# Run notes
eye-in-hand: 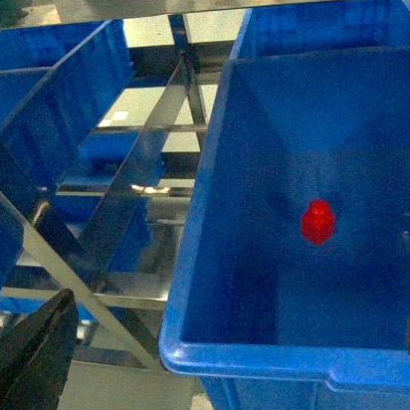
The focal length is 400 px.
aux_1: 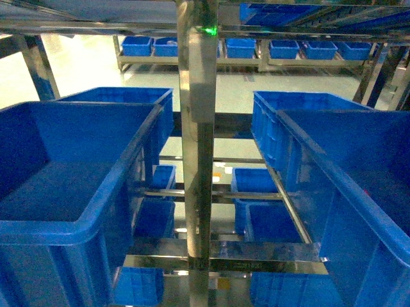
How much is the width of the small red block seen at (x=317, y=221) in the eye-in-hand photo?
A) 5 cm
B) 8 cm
A
